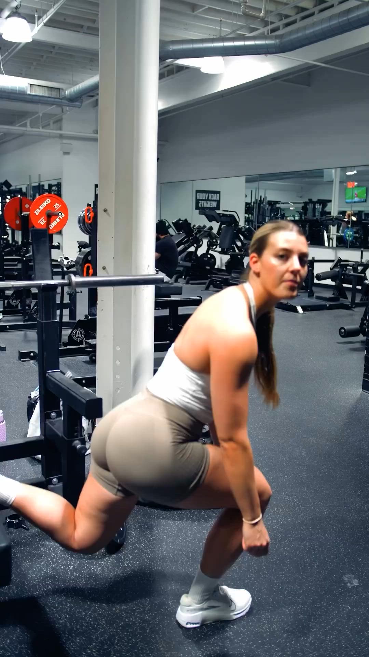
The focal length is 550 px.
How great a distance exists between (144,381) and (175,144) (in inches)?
474

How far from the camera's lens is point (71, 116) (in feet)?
42.8

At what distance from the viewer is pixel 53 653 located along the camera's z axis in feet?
5.11

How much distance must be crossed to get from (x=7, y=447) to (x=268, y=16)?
7.29 m

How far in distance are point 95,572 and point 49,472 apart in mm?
424

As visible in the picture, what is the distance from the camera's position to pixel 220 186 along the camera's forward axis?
12016 millimetres

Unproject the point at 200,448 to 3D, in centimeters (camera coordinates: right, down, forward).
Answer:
(4, 29, 134)

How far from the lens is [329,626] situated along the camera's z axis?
1705 millimetres

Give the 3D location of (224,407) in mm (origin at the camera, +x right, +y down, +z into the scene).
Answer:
(88, 175, 1211)

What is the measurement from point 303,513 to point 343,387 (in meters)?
2.01

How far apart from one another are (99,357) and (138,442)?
1098mm

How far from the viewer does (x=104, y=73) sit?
7.06 feet

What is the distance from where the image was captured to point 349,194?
30.4ft

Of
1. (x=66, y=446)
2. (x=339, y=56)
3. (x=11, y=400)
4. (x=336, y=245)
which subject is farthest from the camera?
(x=336, y=245)

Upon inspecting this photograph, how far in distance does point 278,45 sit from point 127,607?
6594 mm

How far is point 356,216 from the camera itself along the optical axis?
9164 mm

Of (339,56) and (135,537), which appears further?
(339,56)

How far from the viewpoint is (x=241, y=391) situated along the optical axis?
121cm

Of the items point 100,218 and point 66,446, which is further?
point 100,218

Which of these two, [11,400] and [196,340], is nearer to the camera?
[196,340]

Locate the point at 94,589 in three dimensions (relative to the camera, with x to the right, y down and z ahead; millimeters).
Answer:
(-304, 879, 1843)

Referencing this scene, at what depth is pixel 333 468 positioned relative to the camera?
2824 mm

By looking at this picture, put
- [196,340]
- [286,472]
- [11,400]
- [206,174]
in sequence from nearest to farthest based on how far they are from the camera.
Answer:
[196,340] → [286,472] → [11,400] → [206,174]
